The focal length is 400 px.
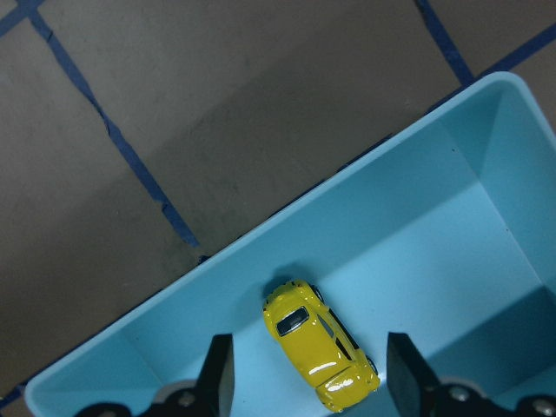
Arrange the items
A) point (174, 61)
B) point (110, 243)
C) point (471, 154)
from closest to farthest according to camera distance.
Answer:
point (471, 154)
point (174, 61)
point (110, 243)

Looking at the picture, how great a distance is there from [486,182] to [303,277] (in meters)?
0.152

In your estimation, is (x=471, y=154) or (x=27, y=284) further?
(x=27, y=284)

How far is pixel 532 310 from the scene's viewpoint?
30.8 cm

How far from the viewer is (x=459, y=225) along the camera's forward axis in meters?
0.302

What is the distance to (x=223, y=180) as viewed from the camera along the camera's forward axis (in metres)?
0.312

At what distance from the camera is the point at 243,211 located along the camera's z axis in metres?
0.314

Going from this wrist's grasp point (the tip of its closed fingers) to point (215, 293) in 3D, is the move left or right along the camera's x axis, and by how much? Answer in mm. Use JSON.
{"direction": "left", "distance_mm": 65}

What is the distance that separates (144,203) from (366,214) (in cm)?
17.4

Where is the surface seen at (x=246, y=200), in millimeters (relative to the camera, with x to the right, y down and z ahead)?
(-29, -4, 312)

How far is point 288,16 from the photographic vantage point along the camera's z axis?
0.960 ft

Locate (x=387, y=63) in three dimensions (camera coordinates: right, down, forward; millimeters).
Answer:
(76, -103, 292)

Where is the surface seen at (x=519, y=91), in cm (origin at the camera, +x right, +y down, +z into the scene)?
(11.3, -5.5, 19.2)

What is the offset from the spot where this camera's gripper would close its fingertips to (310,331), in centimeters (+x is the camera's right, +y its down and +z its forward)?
(0.9, 2.9, 12.6)

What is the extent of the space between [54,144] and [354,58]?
0.795 feet

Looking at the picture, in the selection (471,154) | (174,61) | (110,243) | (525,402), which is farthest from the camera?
(110,243)

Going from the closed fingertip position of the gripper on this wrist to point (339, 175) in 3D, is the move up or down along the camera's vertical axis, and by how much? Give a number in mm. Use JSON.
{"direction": "up", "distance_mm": 76}

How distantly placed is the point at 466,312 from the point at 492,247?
2.15 inches

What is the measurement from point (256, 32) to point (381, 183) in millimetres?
145

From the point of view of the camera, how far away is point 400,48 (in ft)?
0.952

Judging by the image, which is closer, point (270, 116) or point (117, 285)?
point (270, 116)

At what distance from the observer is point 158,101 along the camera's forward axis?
0.308m

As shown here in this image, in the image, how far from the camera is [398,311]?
315 mm

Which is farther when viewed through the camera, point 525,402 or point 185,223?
point 185,223

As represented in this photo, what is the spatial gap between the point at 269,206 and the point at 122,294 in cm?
14.4

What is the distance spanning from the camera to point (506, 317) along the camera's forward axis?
12.22 inches

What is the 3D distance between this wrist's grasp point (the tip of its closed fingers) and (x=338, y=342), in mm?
139
